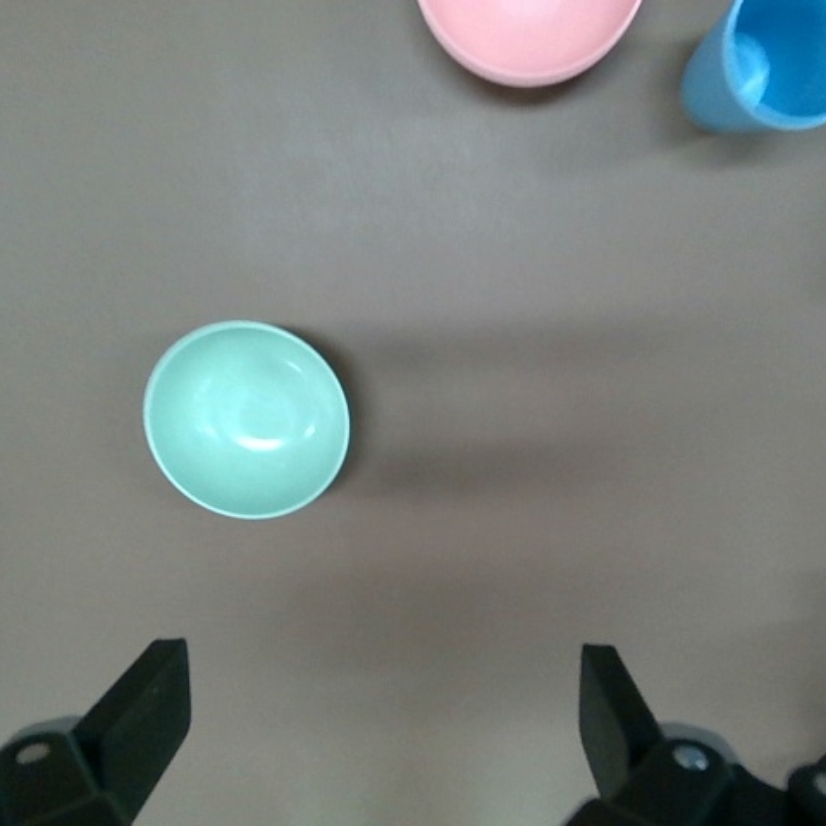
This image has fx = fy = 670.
Lining up the fingers on the tall blue cup at x=783, y=64 means moving them 22.9 centimeters right and 24.7 centimeters up.
Lining up the fingers on the green bowl at x=245, y=405 means moving them 12.3 centimeters left and 3.0 centimeters up.
Lining up the fingers on the pink bowl at x=511, y=42 means moving them 6.2 centimeters right and 26.2 centimeters up.
In the pointing direction, the distance still to close between the jaws and the tall blue cup at x=783, y=64 is 27.2 centimeters.
Counting only the direction the gripper points, the green bowl at x=245, y=405 is ahead of the jaw tips by 32.4 centimeters.
Ignoring sideways offset, the pink bowl at x=511, y=42 is ahead of the fingertips along the tool axis by 28.0 centimeters.
